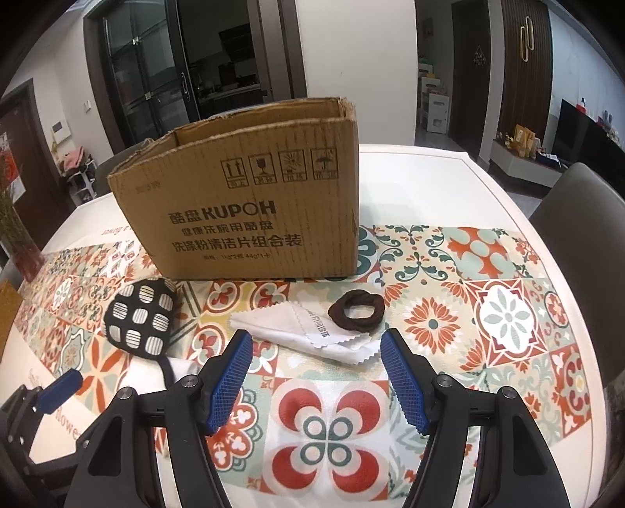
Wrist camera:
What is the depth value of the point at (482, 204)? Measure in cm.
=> It's about 31.3 cm away.
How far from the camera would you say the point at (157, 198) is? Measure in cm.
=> 17.0 cm.
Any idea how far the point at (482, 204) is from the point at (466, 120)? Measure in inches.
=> Around 113.7 in, point to point.
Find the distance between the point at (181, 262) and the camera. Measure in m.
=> That's 0.232 m.
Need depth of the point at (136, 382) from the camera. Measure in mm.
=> It's roughly 164 mm from the lens.
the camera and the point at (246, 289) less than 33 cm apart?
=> yep
